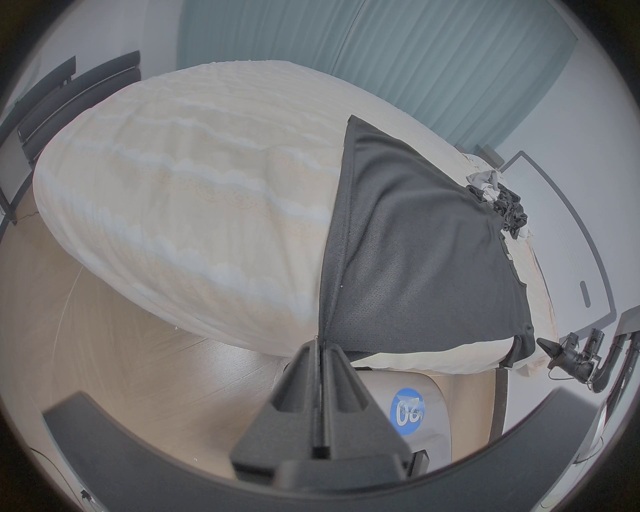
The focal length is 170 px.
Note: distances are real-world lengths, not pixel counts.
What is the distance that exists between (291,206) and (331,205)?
1.60 inches

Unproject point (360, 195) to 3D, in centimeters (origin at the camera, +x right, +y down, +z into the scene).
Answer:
(4.4, -6.4, 17.3)

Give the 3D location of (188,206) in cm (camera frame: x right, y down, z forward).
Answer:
(-9.9, -3.8, 11.1)

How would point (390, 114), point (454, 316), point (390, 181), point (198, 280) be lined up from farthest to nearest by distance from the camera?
point (390, 114) > point (390, 181) > point (454, 316) > point (198, 280)

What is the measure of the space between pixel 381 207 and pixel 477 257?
197 mm

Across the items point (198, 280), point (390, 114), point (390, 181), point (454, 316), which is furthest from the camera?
point (390, 114)

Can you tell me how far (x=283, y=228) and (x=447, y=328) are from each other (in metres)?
0.192

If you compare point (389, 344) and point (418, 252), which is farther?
point (418, 252)

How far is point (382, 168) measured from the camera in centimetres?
21.9

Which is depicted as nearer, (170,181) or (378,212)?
(170,181)

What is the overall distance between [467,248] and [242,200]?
304 mm

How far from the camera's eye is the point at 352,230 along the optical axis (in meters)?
0.149

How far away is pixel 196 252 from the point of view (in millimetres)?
105

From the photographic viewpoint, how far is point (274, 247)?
0.404 ft

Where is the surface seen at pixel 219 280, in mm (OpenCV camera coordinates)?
(-69, 17, 111)

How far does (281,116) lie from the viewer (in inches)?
9.18

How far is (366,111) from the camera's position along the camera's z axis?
451mm

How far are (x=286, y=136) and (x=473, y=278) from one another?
0.322 metres

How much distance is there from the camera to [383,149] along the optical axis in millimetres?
248

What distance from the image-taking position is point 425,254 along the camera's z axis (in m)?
0.172

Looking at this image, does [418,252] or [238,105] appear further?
[238,105]

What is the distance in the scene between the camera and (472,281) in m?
0.187

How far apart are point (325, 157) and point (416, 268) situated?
0.171m
